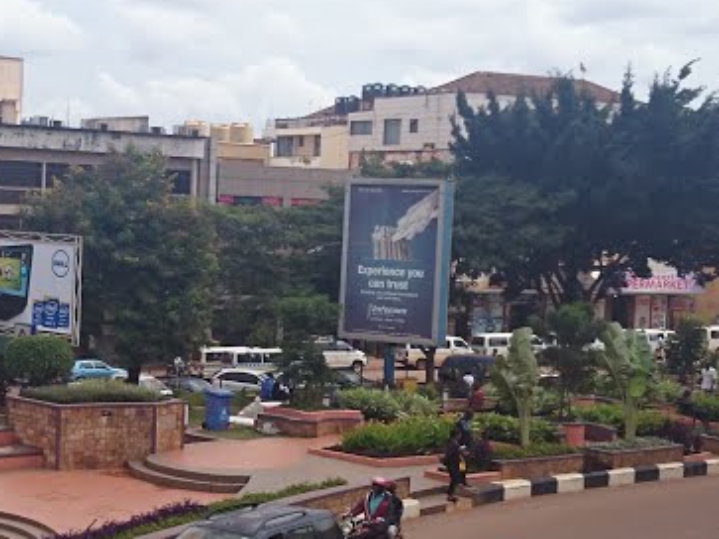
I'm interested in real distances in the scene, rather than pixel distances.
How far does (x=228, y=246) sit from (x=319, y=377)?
927 inches

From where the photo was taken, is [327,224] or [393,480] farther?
[327,224]

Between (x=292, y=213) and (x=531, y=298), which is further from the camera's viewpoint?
(x=531, y=298)

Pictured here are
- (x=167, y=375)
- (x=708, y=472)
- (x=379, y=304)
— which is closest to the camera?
(x=708, y=472)

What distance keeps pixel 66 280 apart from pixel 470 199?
2150 centimetres

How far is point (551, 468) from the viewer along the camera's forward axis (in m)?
27.2

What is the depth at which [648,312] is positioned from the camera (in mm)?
79881

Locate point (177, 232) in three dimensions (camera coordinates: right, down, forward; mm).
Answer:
(-5774, -1169, 46302)

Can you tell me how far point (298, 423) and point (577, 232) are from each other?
28421mm

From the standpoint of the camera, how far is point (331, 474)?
82.4 feet

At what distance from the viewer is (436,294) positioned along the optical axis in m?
35.9

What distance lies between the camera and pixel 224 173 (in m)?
72.9

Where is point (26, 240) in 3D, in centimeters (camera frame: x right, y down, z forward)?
(-859, -76, 3733)

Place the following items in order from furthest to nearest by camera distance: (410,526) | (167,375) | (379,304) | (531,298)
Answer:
(531,298), (167,375), (379,304), (410,526)

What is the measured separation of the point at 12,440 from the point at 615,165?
3210 centimetres

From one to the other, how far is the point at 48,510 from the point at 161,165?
26.8 m

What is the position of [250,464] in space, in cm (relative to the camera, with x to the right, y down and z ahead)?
(-195, 349, 2614)

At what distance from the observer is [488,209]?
5406 cm

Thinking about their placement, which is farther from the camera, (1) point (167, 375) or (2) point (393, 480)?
(1) point (167, 375)

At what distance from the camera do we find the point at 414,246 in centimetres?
3622

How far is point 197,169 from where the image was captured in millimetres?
64619

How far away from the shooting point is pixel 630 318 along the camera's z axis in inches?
3061

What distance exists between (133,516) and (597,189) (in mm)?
36633
